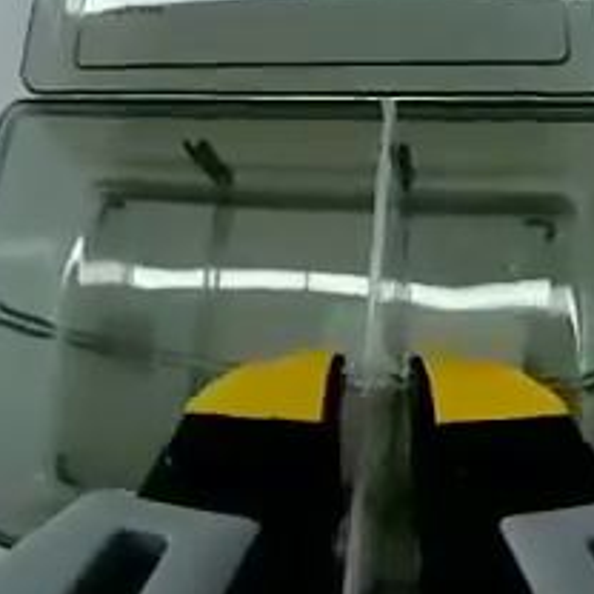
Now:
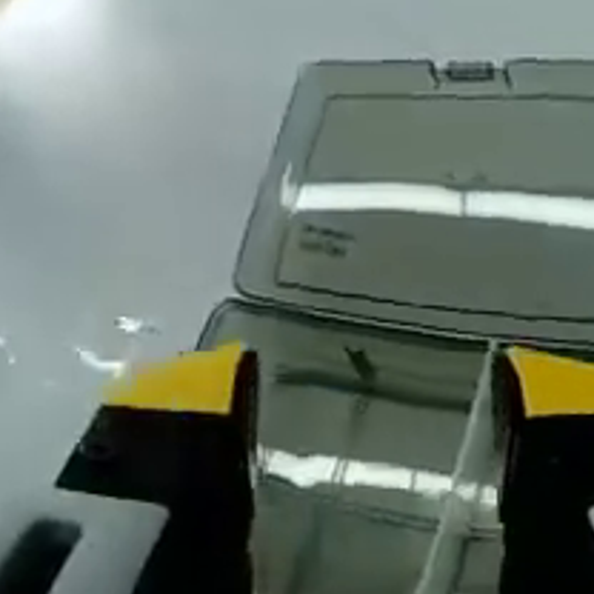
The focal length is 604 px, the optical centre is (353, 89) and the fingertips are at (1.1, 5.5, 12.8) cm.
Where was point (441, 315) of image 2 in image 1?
[308, 74]
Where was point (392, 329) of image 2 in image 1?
[242, 103]
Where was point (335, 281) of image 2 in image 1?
[155, 51]
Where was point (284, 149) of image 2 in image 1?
out of view
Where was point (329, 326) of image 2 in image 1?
[156, 114]
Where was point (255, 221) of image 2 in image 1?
out of view
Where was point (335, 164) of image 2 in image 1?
out of view
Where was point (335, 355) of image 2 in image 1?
[172, 154]
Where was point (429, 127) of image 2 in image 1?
out of view
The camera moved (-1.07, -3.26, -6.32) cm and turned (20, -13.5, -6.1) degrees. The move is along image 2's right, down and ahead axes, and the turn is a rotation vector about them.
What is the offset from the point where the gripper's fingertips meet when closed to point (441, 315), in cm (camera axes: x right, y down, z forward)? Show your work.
In image 1: (308, 74)
Lens distortion: too large to triangulate
Depth by eye ≈ 21.0 cm
Right of the camera ≈ 3.2 cm
Down from the camera ≈ 8.3 cm
Offset = (right, down, depth) − fingertips = (3.2, 8.3, 21.0) − (1.1, 5.5, 12.8) = (2.1, 2.8, 8.2) cm
Between the fingers? no
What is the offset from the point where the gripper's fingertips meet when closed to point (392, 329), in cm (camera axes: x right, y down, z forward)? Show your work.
In image 1: (242, 103)
Lens distortion: too large to triangulate
Depth by eye ≈ 20.0 cm
Right of the camera ≈ 1.4 cm
Down from the camera ≈ 8.5 cm
Offset = (right, down, depth) − fingertips = (1.4, 8.5, 20.0) − (1.1, 5.5, 12.8) = (0.3, 3.0, 7.2) cm
Between the fingers? no
